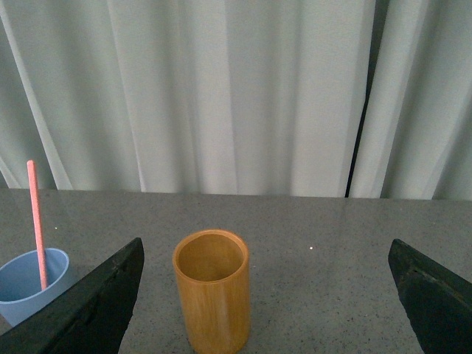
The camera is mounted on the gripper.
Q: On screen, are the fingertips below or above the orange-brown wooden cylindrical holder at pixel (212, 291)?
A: Above.
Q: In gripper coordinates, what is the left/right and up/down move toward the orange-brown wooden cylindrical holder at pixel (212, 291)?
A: Left: 3.1 centimeters and down: 16.3 centimeters.
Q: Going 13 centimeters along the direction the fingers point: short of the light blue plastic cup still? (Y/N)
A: Y.
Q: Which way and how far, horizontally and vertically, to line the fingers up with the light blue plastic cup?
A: Left: 26.7 centimeters and down: 22.5 centimeters.
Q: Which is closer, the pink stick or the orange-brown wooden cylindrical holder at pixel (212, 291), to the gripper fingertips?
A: The orange-brown wooden cylindrical holder.
